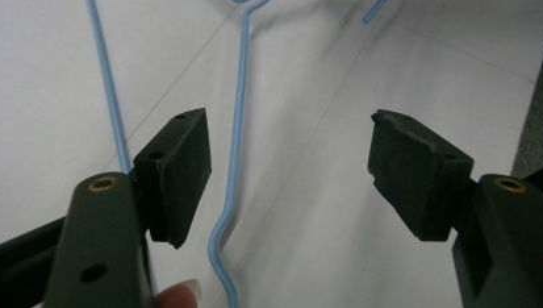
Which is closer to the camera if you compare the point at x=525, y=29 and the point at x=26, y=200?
point at x=26, y=200
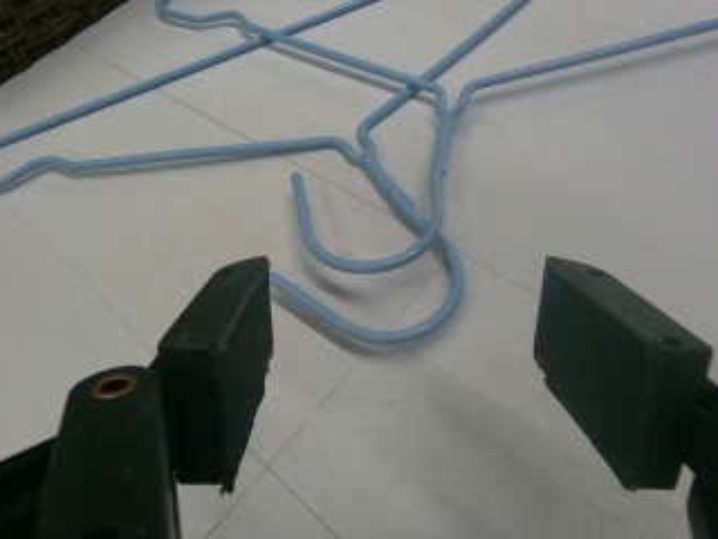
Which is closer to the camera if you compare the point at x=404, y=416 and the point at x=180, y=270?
point at x=404, y=416
